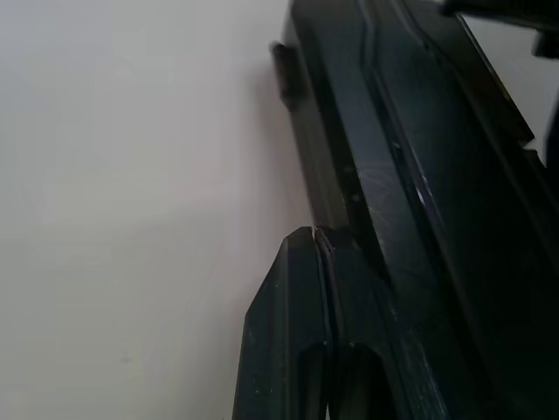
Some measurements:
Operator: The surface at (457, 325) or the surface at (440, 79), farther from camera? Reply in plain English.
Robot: The surface at (440, 79) is the farther one.
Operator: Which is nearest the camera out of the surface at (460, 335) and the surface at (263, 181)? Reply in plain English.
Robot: The surface at (460, 335), by the look of it.
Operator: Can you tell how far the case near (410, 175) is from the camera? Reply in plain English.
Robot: That's 91 mm.
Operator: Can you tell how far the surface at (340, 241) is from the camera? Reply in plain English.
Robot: That's 83 mm.
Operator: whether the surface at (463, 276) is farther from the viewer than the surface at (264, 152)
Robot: no
